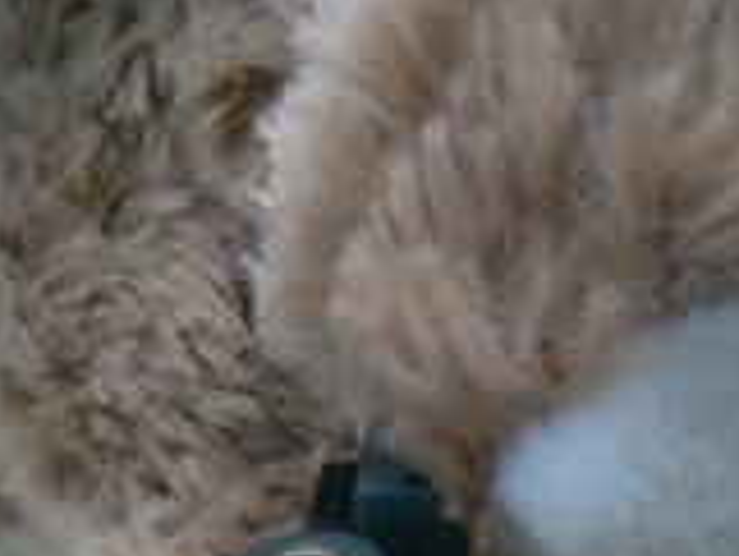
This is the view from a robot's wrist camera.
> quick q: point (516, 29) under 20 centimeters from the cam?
yep
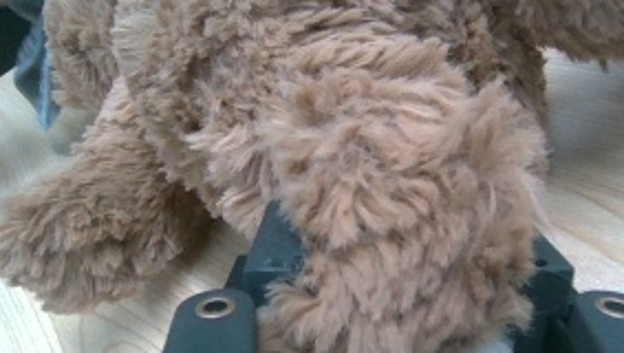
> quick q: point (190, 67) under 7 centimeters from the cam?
nope
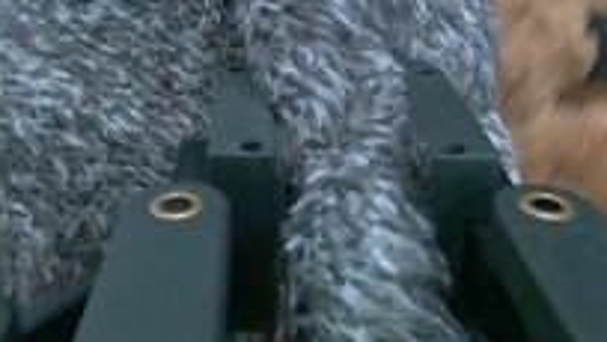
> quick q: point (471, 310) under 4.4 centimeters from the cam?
nope
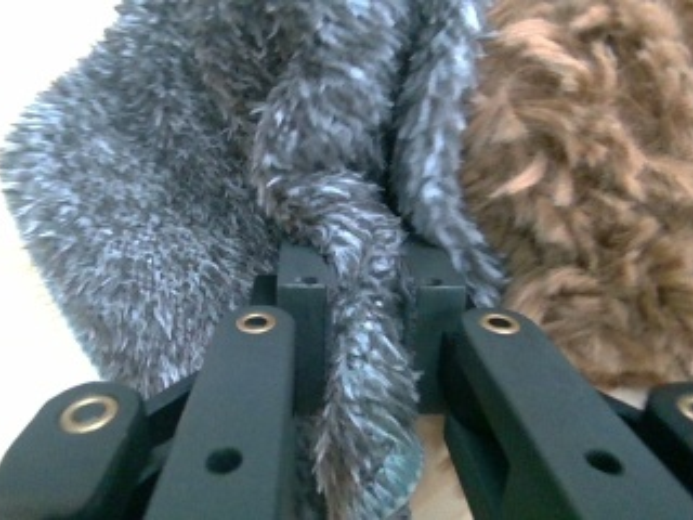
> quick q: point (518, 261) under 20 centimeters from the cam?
yep
